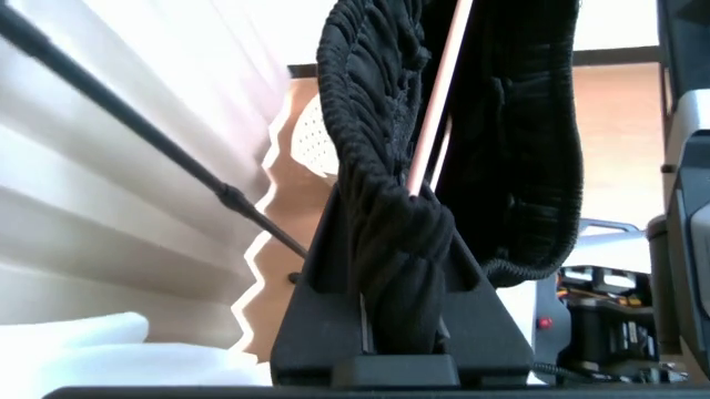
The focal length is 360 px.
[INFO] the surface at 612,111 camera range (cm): 149.3
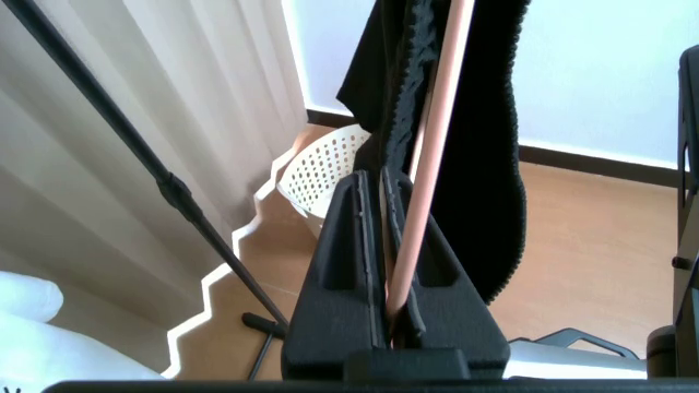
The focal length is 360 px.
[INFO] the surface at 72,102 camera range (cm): 70.7
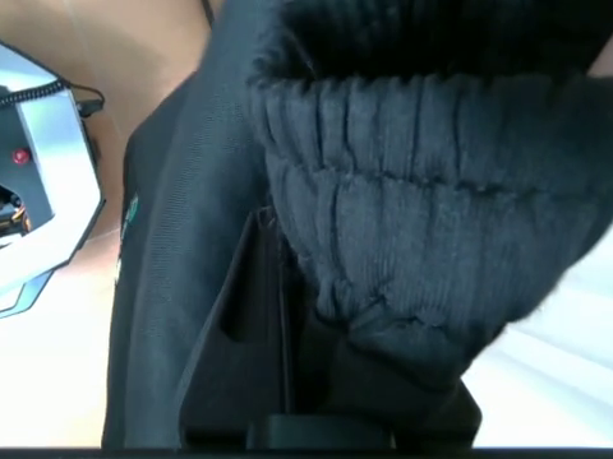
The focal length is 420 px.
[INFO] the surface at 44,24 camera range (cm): 90.5
